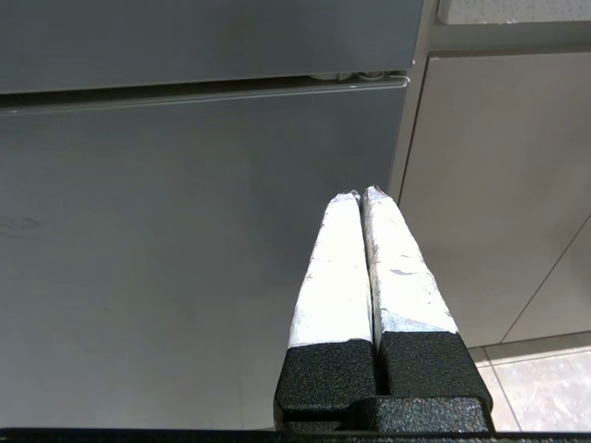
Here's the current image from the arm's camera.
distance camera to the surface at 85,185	0.34 m
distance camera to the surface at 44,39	0.26 m
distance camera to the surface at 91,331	0.50 m
